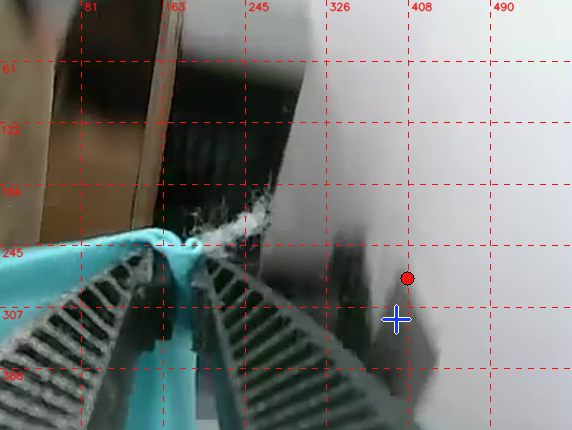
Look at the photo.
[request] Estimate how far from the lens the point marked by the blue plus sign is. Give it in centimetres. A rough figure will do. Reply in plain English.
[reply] 116 cm.
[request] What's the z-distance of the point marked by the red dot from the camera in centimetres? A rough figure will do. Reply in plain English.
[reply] Its depth is about 113 cm.
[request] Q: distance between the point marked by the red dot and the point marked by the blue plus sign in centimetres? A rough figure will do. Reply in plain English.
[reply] Best guess: 8 cm.
